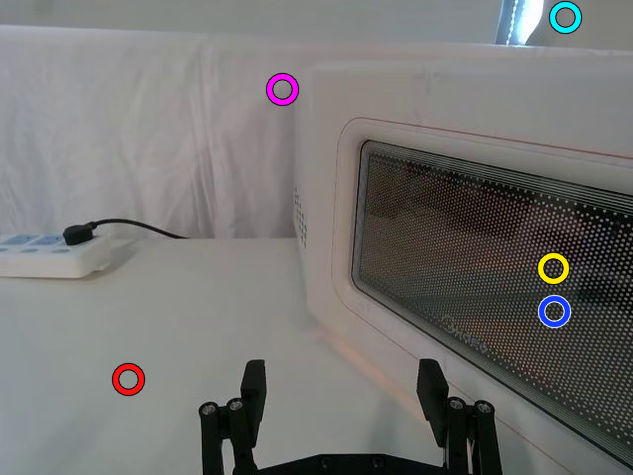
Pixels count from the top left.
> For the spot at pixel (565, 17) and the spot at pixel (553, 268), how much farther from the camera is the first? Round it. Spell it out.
sixty-four centimetres
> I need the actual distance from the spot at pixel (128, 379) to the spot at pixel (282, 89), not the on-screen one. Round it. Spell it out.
forty-seven centimetres
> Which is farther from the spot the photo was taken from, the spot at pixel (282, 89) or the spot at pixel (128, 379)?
the spot at pixel (282, 89)
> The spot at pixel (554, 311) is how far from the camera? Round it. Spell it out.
twenty centimetres
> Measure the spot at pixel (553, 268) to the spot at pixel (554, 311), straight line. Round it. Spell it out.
two centimetres
